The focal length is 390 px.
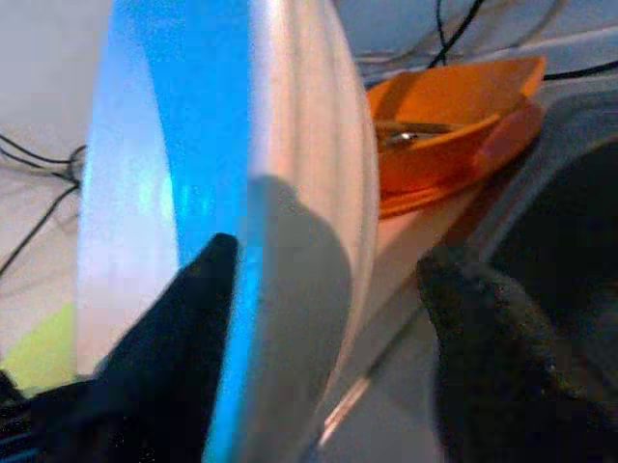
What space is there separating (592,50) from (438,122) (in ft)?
0.54

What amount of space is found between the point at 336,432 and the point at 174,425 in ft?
0.43

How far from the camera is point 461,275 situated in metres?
0.08

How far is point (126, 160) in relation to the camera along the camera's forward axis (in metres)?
0.18

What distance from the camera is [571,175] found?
27.9 cm

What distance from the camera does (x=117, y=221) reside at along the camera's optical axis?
179mm

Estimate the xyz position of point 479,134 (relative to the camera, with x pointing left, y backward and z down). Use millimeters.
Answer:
(-109, -246, -58)

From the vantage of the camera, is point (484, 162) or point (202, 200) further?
point (484, 162)

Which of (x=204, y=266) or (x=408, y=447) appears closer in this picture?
(x=204, y=266)

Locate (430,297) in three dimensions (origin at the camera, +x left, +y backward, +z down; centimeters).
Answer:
(-2.9, -9.1, 1.7)

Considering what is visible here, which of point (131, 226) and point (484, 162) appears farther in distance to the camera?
point (484, 162)

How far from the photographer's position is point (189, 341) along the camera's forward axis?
6.1 cm

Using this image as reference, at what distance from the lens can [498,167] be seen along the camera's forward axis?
0.29 metres

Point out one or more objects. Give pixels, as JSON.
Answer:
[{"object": "orange dish", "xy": [454, 107]}, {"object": "bowl", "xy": [289, 192]}]

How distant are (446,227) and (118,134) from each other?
206 mm

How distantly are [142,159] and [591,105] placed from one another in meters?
0.36

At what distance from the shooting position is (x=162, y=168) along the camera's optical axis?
0.18 meters

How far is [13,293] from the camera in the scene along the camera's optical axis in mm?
464
